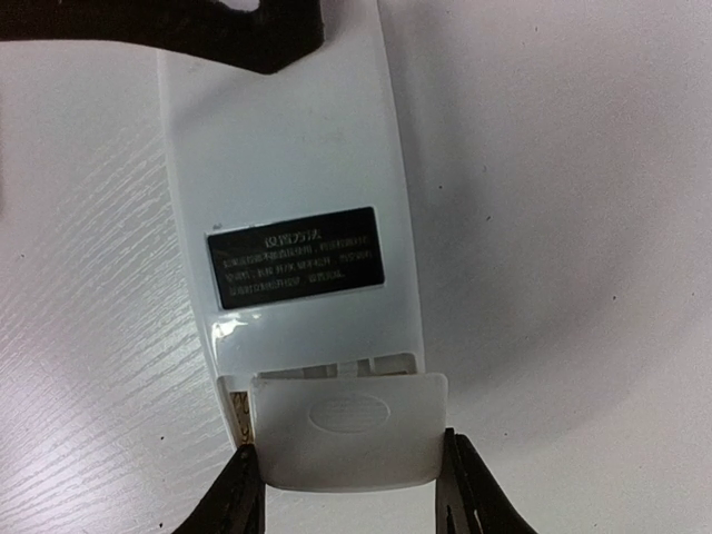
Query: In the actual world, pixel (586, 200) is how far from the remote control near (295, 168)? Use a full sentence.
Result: The direct distance between pixel (586, 200) and the remote control near (295, 168) works out to 87 millimeters.
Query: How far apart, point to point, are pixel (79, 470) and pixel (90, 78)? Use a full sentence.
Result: The real-world distance between pixel (79, 470) and pixel (90, 78) is approximately 143 millimeters.
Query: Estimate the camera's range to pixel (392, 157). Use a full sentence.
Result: Pixel (392, 157) lies at roughly 79 millimeters from the camera.
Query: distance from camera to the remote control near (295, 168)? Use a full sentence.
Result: Relative to the camera, the remote control near (295, 168) sits at a depth of 78 millimeters.
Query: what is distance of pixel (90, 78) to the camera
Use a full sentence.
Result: From the lens, pixel (90, 78) is about 86 millimeters away.
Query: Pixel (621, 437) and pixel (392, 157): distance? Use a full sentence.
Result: From pixel (621, 437) to pixel (392, 157) it is 146 millimeters.
